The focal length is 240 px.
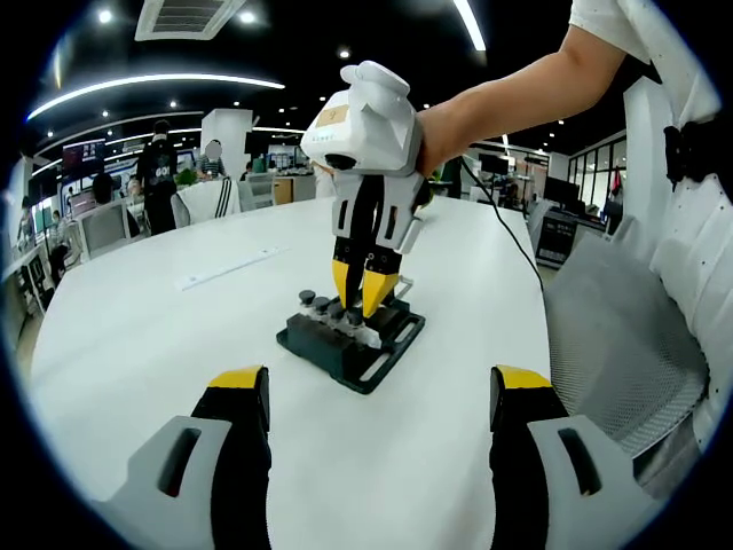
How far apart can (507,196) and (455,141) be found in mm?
4991

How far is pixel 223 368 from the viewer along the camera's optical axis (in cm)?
21.7

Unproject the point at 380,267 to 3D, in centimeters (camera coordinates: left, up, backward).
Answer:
(-0.5, 0.0, -20.0)

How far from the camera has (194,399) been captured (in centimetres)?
16.7

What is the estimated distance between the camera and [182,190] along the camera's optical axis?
0.790m

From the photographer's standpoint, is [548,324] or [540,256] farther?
[540,256]

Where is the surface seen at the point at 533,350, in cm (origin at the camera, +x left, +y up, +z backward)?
(-21.5, -11.3, -26.5)

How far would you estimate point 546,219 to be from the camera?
2306 mm

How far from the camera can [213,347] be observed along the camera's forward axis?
24.2 cm

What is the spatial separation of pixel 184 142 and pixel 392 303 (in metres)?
7.332

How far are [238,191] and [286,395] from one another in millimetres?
1164

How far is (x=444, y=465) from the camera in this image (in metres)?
0.139

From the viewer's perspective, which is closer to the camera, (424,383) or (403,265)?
(424,383)

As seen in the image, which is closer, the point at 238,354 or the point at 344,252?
the point at 344,252

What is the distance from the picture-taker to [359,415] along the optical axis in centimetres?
18.9

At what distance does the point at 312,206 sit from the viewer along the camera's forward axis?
116.1cm

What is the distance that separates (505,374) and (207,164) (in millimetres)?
4558

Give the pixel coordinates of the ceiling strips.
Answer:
[164, 77]
